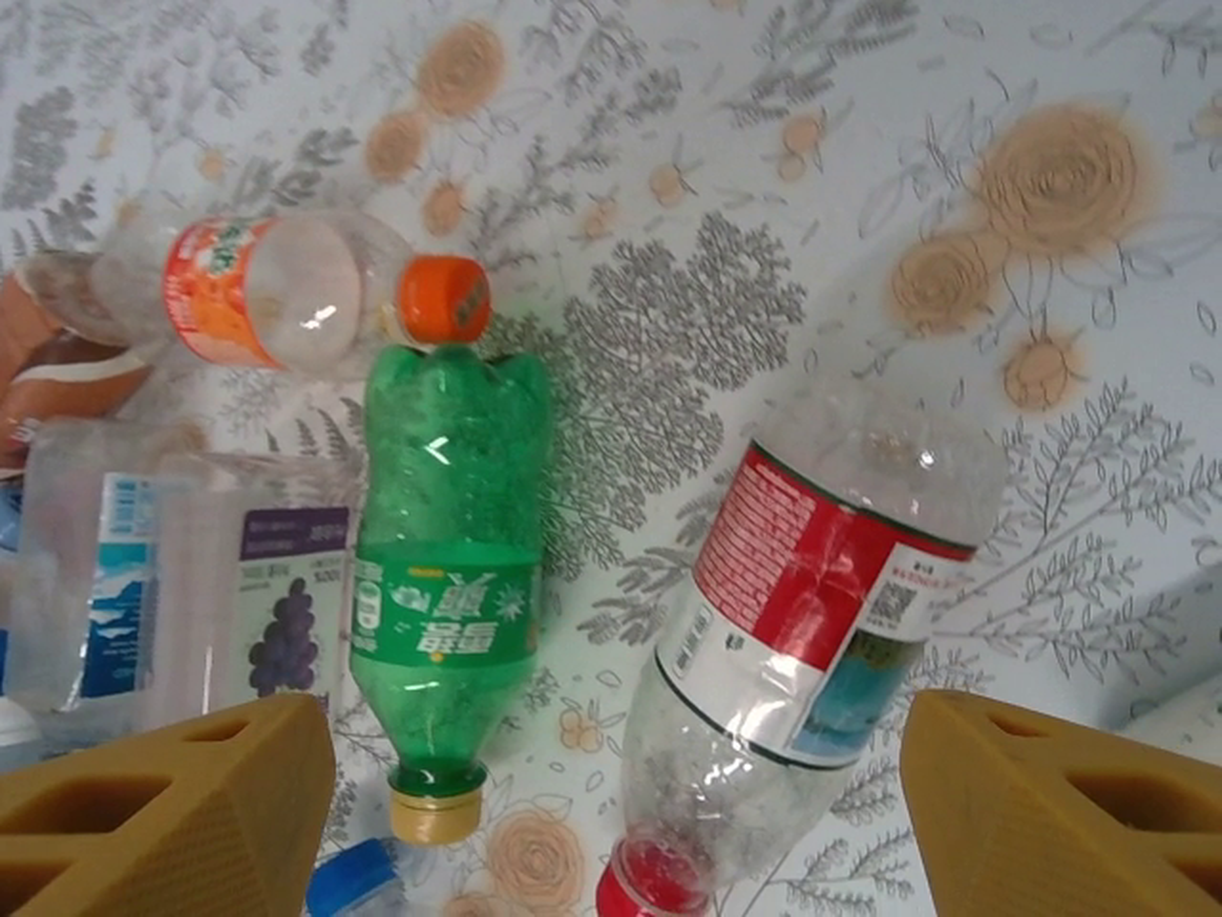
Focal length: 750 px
The true length of the orange-capped green bottle at 449,554, not its pixel size, is 19 centimetres.
Of the orange-capped green bottle at 449,554 and the red-labelled bottle at 812,574, the one sitting further away is the orange-capped green bottle.
The real width of the orange-capped green bottle at 449,554 is roughly 6 centimetres.
